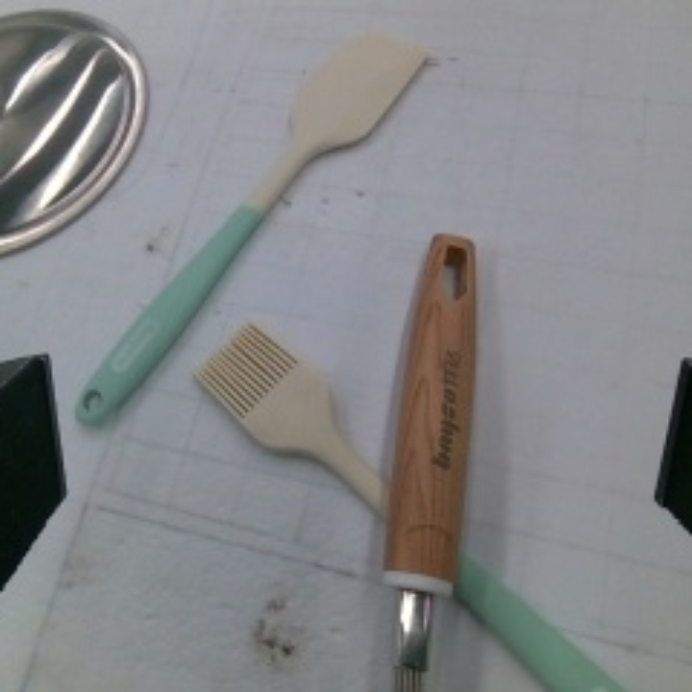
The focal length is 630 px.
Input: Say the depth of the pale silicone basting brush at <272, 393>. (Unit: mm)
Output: 221 mm or so.
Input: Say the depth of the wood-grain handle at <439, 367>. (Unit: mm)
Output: 200 mm or so.
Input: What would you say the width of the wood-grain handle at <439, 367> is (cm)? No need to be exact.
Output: Around 2 cm across.
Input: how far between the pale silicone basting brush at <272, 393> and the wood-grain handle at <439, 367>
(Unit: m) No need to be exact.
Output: Estimated: 0.06 m.
